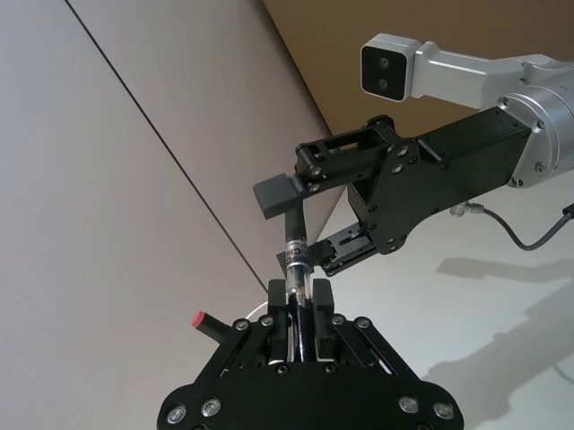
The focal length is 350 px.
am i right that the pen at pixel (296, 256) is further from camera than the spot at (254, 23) Nope.
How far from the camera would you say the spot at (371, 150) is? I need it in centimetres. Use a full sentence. The range from the camera to the spot at (371, 150) is 16.3 cm.
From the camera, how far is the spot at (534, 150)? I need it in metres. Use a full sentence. Along the camera's viewing axis, the spot at (534, 150) is 0.192 m out.
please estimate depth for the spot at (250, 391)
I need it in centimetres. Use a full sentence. Looking through the camera, the spot at (250, 391) is about 10.3 cm away.
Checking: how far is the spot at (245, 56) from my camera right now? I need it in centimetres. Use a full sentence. In this image, the depth of the spot at (245, 56) is roughly 64.9 cm.
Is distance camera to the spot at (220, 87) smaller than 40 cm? Nope.
